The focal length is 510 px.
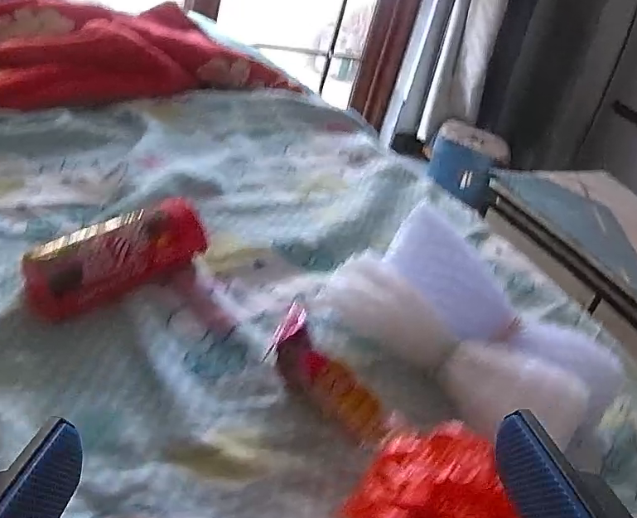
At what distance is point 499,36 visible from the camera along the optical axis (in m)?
1.836

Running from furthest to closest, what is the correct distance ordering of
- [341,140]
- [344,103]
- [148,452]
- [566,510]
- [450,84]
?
[344,103], [450,84], [341,140], [148,452], [566,510]

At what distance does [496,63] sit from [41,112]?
1987 mm

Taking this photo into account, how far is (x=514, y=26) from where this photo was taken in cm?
186.9

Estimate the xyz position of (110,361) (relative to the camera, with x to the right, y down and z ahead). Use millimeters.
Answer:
(-87, 43, 200)

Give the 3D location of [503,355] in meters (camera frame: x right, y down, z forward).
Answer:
(0.088, 0.044, 0.228)

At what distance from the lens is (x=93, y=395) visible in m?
0.184

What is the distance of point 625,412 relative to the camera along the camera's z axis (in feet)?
0.866

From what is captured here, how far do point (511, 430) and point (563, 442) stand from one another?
0.121m

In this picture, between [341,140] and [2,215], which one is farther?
[341,140]

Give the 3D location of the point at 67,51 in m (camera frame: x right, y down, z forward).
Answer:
(-0.221, -0.190, 0.392)

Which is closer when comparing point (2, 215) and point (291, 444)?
point (291, 444)

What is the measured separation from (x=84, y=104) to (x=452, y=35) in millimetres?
1756

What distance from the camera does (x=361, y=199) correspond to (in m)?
0.377

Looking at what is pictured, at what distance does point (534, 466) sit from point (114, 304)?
7.68 inches

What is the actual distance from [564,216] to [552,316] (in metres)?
0.703

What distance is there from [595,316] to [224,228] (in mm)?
781

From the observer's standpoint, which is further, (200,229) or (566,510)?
(200,229)

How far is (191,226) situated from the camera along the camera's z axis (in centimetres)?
25.3

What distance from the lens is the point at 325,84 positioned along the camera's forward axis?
203.5cm

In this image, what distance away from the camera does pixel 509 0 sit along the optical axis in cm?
172.0

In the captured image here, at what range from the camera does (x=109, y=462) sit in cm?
16.2

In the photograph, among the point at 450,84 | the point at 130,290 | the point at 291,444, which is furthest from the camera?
the point at 450,84
